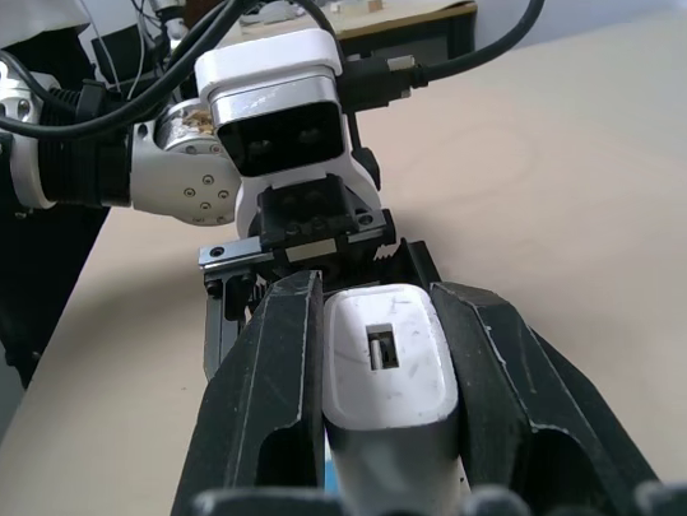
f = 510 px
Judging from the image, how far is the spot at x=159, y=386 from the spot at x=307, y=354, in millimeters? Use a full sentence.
Measured point to point, the spot at x=159, y=386 and the spot at x=307, y=354 are 179 mm apart.
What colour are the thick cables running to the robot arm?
The thick cables are black.
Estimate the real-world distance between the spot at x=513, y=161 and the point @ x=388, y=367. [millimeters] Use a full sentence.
The real-world distance between the spot at x=513, y=161 and the point @ x=388, y=367 is approximately 329 mm.
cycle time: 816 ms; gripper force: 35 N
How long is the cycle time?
The cycle time is 816 ms.
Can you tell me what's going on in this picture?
Dark gripper fingers hold a white and grey object with a small rectangular slot over a pale tabletop, with a white robot arm and black cables behind it.
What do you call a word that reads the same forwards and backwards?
A palindrome.
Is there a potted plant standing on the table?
No, there isn't.
